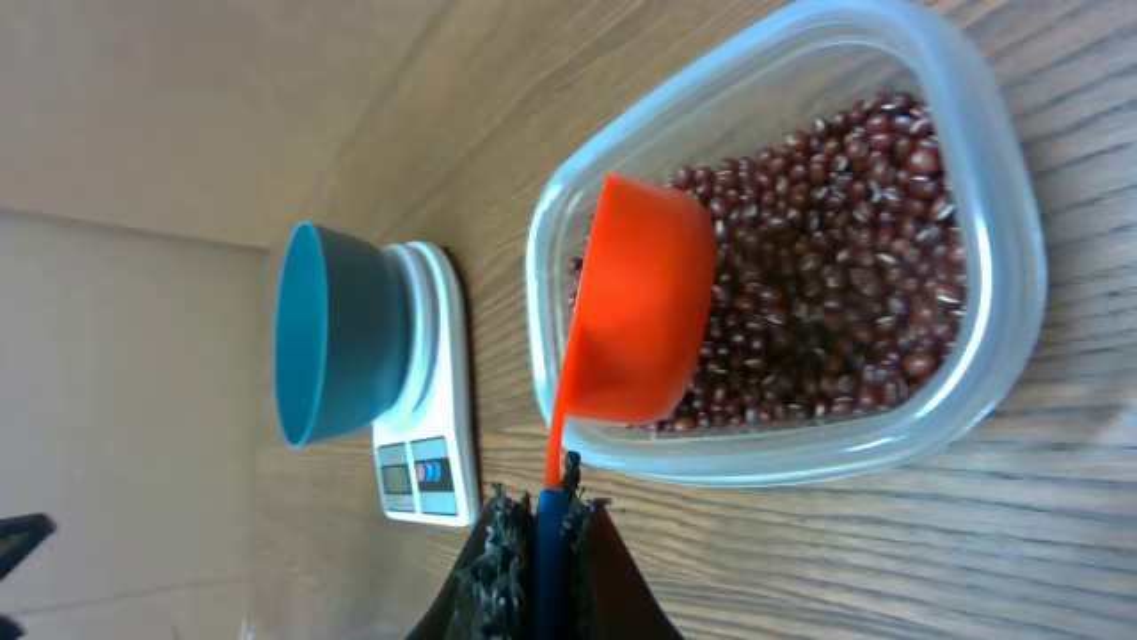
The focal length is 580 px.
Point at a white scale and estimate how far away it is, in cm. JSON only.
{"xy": [420, 432], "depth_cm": 43.2}
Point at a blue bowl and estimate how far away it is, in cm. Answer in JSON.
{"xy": [341, 299], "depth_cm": 37.0}
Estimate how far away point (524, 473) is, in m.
0.357
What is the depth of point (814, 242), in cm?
18.2
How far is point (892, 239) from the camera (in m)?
0.164
